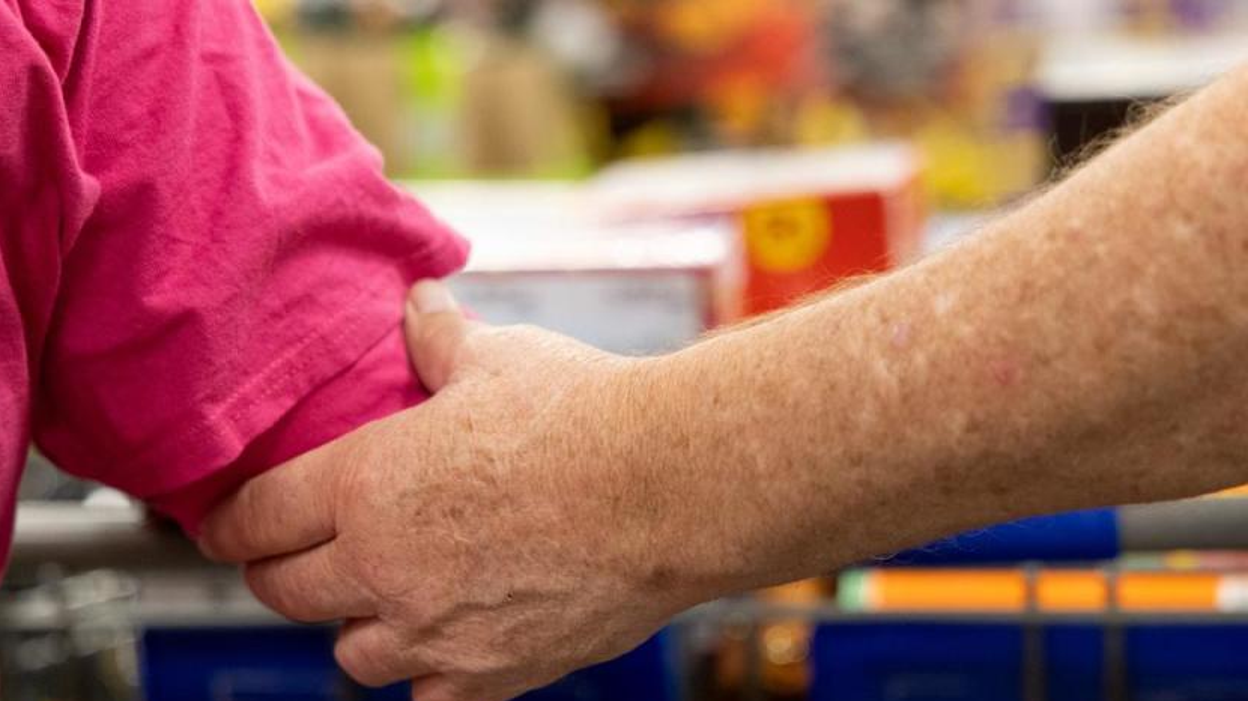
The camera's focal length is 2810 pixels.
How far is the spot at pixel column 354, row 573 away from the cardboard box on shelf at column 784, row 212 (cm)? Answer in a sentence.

The spot at pixel column 354, row 573 and the cardboard box on shelf at column 784, row 212 sit about 53.7 cm from each other.

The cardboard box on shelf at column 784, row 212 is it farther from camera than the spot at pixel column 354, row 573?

yes

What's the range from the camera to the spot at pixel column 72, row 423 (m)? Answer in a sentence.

The distance between the lens and the spot at pixel column 72, row 423 is 1.202 m.

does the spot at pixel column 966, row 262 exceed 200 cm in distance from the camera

no

